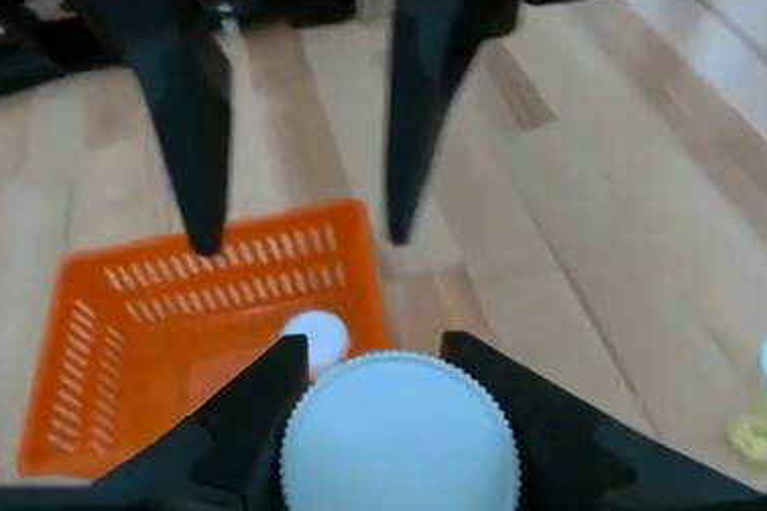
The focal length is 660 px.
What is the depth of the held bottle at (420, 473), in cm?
7.2
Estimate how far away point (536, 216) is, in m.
0.35
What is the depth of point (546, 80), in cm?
42.0
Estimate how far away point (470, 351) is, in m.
0.10
